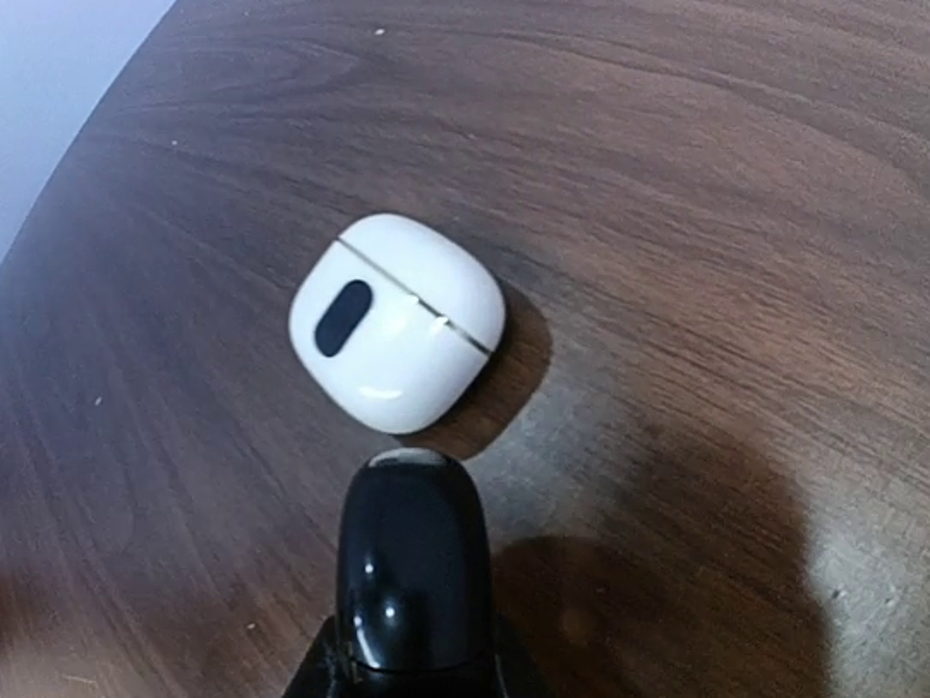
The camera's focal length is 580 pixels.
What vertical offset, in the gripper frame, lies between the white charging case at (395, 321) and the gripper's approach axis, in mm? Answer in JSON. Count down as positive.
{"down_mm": -41}

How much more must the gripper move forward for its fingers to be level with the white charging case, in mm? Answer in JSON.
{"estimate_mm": 49}

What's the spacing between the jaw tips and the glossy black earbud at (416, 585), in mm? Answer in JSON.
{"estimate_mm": 25}

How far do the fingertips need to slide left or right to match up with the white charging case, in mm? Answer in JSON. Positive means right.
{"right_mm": -4}

